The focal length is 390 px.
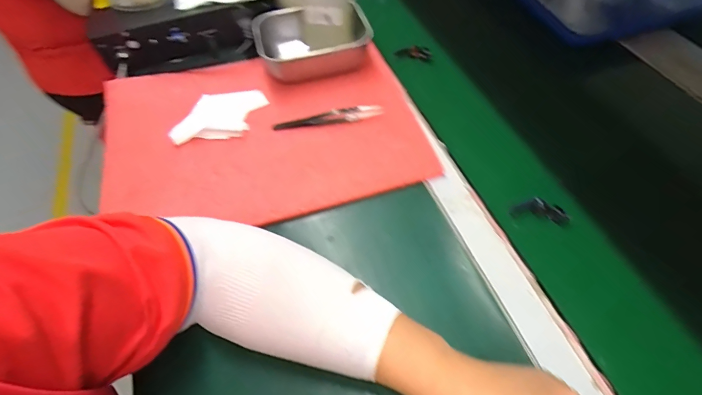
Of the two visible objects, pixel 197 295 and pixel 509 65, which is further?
pixel 509 65

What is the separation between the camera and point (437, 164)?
40.8cm

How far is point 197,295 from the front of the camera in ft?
0.925

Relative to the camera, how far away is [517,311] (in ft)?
1.037

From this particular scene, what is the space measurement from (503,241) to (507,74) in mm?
570

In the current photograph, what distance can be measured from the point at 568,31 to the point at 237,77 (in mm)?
442

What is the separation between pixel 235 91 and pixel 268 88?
0.040 metres

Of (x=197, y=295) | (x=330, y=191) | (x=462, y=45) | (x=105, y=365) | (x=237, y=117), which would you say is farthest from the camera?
(x=462, y=45)

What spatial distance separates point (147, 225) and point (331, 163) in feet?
0.648

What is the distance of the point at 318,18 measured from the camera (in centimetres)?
44.9

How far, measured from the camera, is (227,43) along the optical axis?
0.534 m

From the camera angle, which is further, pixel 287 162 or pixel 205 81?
pixel 205 81

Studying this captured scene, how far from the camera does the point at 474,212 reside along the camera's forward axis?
37.4 centimetres

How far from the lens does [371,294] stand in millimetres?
289

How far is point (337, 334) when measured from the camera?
27.2cm

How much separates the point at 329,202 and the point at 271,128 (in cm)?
12.2

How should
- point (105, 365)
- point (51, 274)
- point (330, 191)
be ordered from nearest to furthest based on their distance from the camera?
point (51, 274) → point (105, 365) → point (330, 191)

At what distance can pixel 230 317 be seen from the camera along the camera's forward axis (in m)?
0.281

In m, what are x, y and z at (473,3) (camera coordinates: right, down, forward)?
(0.231, -0.366, 0.731)

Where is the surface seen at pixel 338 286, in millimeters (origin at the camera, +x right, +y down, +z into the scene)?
(-9, 67, 291)

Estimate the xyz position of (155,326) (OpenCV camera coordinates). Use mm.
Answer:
(-128, 84, 253)

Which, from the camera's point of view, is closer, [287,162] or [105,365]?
[105,365]

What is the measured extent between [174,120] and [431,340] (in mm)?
366
